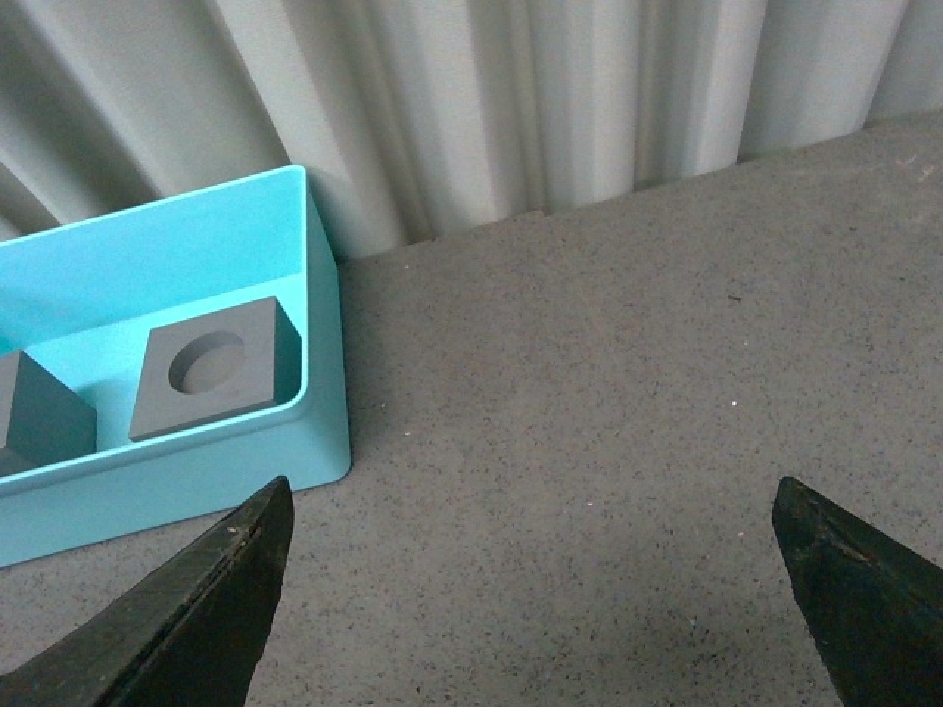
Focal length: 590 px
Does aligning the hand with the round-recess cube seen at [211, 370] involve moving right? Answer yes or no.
No.

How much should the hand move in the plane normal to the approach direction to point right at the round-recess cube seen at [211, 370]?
17.7 centimetres left and 12.4 centimetres down.

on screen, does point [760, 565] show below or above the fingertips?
Below.

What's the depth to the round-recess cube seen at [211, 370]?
37.5 centimetres.

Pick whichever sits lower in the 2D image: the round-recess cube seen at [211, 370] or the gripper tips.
The gripper tips.

